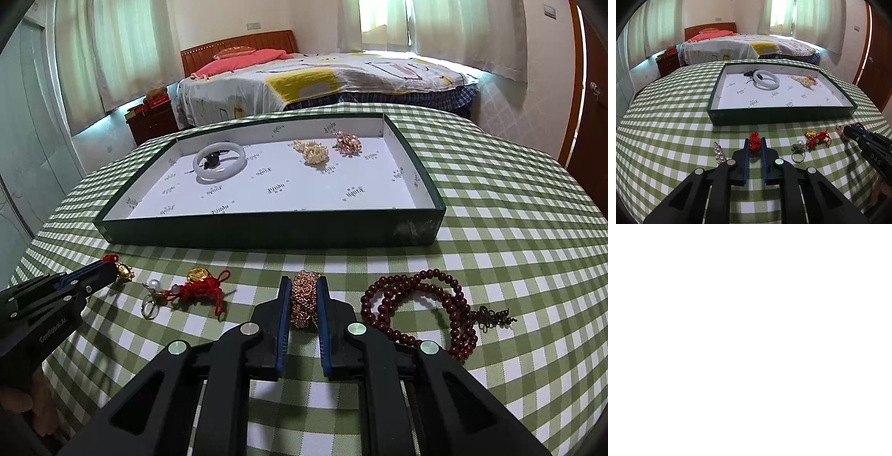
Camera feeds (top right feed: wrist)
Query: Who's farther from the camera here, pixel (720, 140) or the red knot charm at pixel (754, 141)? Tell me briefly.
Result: My answer is pixel (720, 140).
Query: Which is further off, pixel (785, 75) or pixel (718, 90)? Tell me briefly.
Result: Pixel (785, 75) is the more distant one.
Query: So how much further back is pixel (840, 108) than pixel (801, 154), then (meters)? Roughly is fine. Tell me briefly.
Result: It's 0.03 meters deeper.
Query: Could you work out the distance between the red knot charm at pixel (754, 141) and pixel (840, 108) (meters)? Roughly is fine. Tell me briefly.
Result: roughly 0.18 meters
